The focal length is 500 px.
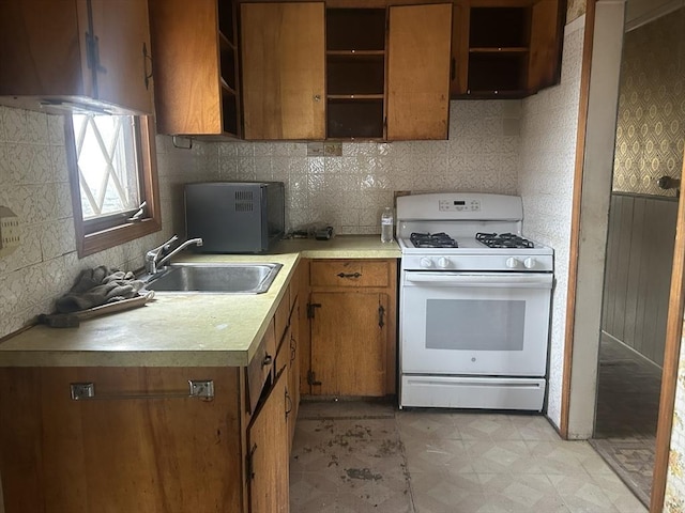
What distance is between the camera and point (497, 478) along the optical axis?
2139 millimetres

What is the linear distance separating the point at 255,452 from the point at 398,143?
7.26ft

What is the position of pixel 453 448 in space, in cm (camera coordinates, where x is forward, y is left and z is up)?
(237, -52, -91)

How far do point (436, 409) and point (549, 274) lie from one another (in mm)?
941

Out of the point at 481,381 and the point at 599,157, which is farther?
the point at 481,381

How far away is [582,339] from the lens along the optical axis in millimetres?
2352

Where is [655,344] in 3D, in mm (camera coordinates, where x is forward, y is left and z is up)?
(3262, -2036, -574)

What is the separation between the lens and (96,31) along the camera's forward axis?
1.19 m

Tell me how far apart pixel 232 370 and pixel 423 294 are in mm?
1555

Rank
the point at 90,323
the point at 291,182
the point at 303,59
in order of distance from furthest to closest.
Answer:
the point at 291,182
the point at 303,59
the point at 90,323

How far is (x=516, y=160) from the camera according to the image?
10.1 feet

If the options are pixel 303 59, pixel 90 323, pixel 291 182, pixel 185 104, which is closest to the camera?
pixel 90 323

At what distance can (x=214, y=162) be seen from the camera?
3.12 metres

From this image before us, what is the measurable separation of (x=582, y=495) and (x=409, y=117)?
1.94 metres

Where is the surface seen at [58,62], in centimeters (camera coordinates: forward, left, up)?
(111, 63, 43)

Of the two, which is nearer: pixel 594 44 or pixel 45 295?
pixel 45 295

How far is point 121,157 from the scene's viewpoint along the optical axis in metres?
2.05

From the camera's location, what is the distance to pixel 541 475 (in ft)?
7.09

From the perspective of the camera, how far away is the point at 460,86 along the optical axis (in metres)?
2.72

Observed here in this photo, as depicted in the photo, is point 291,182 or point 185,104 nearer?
point 185,104

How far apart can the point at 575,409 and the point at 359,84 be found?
85.0 inches

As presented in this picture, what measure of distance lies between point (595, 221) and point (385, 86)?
1261 mm

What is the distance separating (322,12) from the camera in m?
2.60
